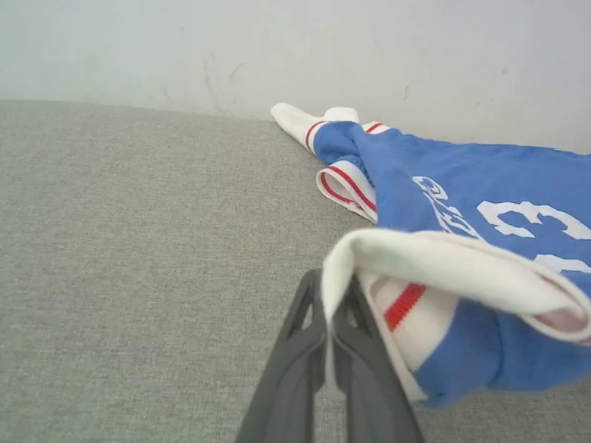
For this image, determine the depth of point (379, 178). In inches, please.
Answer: 8.9 inches.
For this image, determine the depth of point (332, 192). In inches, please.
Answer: 11.0 inches.
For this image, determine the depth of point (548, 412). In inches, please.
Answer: 6.5 inches.
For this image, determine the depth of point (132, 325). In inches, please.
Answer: 7.7 inches.
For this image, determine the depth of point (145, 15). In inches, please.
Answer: 18.4 inches.
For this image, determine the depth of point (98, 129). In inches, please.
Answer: 13.7 inches.
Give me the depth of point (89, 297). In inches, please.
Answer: 8.1 inches.
